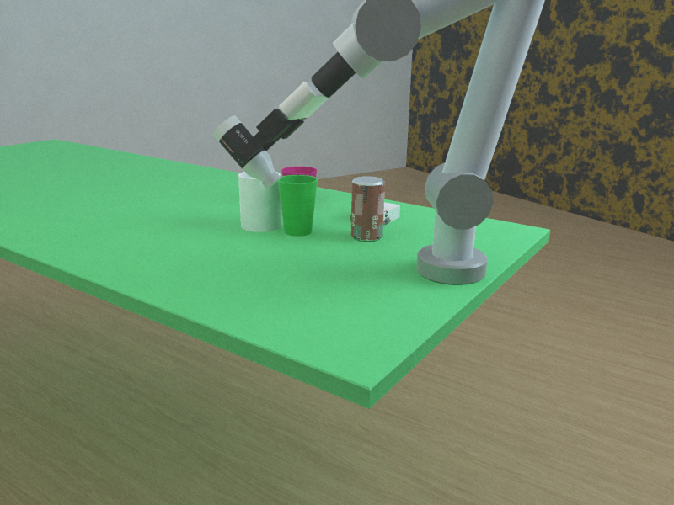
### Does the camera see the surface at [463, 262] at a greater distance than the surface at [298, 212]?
No.

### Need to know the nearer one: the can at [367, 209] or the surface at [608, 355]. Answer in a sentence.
The can at [367, 209] is nearer the lens.

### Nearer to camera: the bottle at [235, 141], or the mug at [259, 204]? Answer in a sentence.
The bottle is the nearer one.

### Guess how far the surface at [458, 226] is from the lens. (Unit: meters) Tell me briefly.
Depth: 0.944m.

